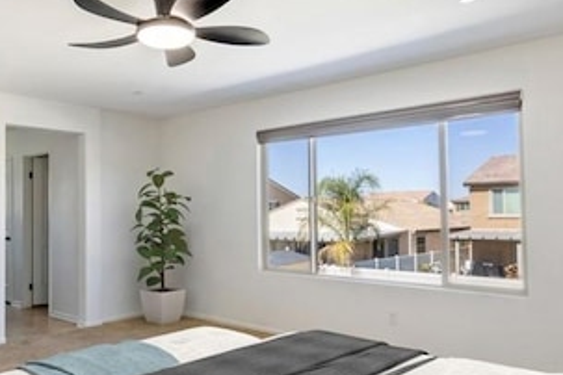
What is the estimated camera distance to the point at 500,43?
4.03m

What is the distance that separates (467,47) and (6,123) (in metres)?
4.13

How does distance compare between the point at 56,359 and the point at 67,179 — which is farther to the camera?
the point at 67,179

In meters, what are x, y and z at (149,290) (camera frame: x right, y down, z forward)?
(-1.54, 1.20, 5.75)

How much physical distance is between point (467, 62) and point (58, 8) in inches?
120

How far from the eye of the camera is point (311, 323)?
16.6 feet

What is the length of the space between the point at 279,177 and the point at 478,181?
6.42 ft

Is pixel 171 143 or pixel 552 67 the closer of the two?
pixel 552 67

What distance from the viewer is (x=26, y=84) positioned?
4.50 m

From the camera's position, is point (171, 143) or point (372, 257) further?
point (171, 143)

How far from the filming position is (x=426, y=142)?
182 inches

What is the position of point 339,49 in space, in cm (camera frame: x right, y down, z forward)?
(39, -101, 394)

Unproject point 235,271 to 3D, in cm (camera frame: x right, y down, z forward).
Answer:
(-55, 94, 567)

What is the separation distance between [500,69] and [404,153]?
101cm

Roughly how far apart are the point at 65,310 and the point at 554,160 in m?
5.14

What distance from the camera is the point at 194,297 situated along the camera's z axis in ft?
19.8

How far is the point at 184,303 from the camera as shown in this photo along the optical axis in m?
6.03

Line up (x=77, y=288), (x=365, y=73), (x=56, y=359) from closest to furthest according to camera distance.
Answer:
(x=56, y=359) < (x=365, y=73) < (x=77, y=288)

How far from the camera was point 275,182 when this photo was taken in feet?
18.3

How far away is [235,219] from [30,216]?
3.03 meters

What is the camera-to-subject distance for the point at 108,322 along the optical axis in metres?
5.67

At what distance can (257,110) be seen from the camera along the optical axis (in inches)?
218

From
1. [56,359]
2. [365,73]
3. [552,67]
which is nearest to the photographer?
[56,359]
